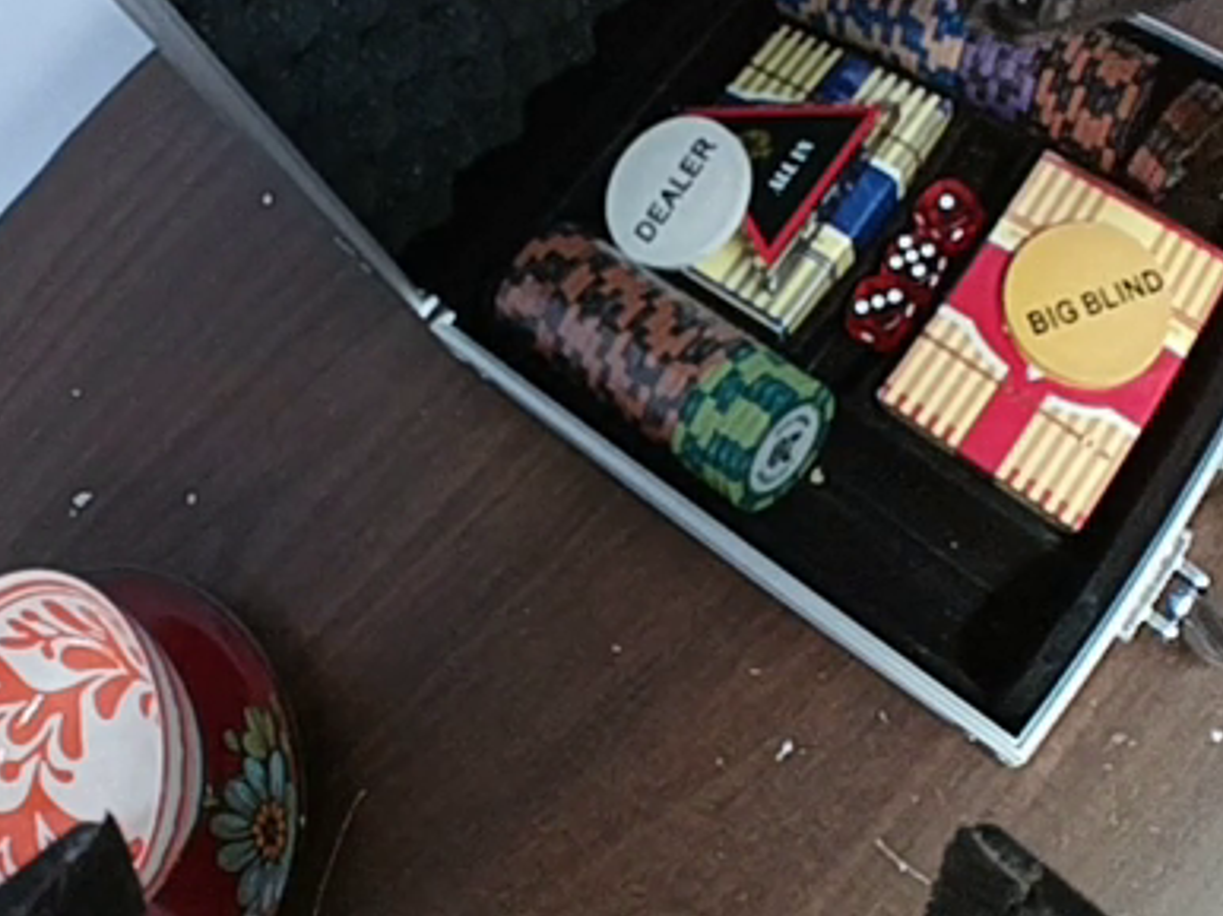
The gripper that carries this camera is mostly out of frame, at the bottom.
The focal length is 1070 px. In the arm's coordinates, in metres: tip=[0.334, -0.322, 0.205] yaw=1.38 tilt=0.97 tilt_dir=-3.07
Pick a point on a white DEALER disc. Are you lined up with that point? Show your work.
White DEALER disc: pixel (679, 185)
Where the gripper would land, going straight down: (781, 875)
Error right in the picture ≈ -0.010 m
Error up in the picture ≈ 0.189 m
Picture right, in the arm's axes = (cos(yaw), sin(yaw)) = (cos(1.38), sin(1.38)) = (0.190, 0.982)
Picture up, in the arm's axes = (-sin(yaw), cos(yaw)) = (-0.982, 0.190)
Move = error right × picture right + error up × picture up = -0.010 × (0.190, 0.982) + 0.189 × (-0.982, 0.190) = (-0.187, 0.026) m
Goal = tip + move = (0.334, -0.322) + (-0.187, 0.026) = (0.147, -0.296) m
Distance to move = √((-0.187)² + 0.026²) = 0.189 m
Lined up (within 0.02 m)? 0.189 ≥ 0.02, so no
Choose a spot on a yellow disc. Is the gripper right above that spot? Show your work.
Yellow disc: pixel (1088, 305)
Where the gripper would land, going straight down: (781, 875)
Error right in the picture ≈ 0.097 m
Error up in the picture ≈ 0.134 m
Picture right, in the arm's axes = (cos(yaw), sin(yaw)) = (cos(1.38), sin(1.38)) = (0.190, 0.982)
Picture up, in the arm's axes = (-sin(yaw), cos(yaw)) = (-0.982, 0.190)
Move = error right × picture right + error up × picture up = 0.097 × (0.190, 0.982) + 0.134 × (-0.982, 0.190) = (-0.113, 0.121) m
Goal = tip + move = (0.334, -0.322) + (-0.113, 0.121) = (0.221, -0.201) m
Distance to move = √((-0.113)² + 0.121²) = 0.166 m
Lined up (within 0.02 m)? 0.166 ≥ 0.02, so no
